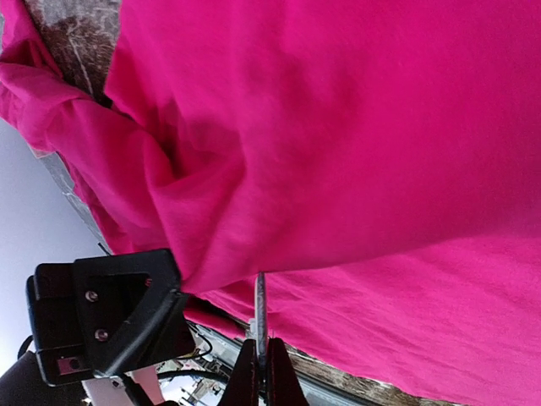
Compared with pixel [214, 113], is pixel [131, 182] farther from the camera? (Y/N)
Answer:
Y.
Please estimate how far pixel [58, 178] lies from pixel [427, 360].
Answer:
It's about 62.1 cm.
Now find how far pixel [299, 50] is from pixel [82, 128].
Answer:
It's about 12.3 cm.
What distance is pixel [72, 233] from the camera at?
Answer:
Depth: 61.5 cm.
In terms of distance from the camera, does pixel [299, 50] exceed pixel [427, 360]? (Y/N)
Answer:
N.
